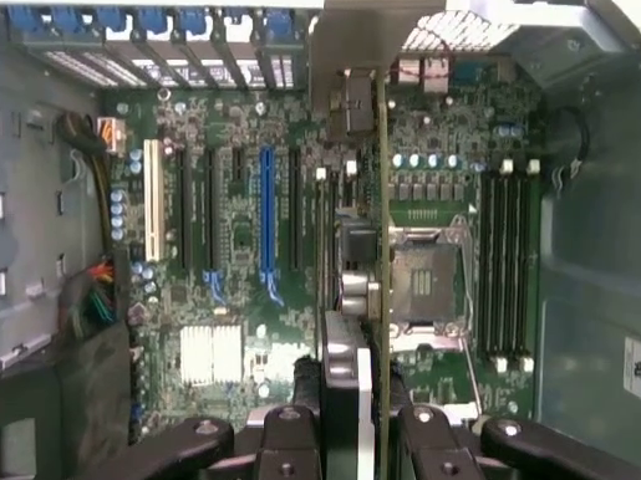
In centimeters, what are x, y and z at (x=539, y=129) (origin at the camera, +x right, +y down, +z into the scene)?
(16.4, -8.3, 36.2)

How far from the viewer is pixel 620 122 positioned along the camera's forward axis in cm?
26.9

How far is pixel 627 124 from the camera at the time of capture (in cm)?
26.2

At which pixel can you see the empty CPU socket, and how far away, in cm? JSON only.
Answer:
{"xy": [430, 281], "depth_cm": 37.0}

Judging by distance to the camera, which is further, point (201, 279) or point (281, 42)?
point (201, 279)

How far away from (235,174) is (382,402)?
263mm

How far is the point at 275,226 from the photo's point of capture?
1.189 feet

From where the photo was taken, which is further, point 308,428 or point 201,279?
point 201,279

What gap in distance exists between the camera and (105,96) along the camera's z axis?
35.0cm

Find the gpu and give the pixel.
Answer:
(382,244)

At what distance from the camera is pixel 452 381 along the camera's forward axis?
0.38 m

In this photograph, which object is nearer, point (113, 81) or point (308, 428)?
point (308, 428)

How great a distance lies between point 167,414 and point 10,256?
0.589 feet

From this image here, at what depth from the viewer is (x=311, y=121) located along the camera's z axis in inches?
14.09

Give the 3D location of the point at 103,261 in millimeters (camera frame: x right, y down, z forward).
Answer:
(-149, 15, 336)

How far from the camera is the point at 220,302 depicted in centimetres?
36.6

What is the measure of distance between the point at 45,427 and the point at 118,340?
0.09 m

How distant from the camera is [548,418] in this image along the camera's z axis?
36.5 centimetres
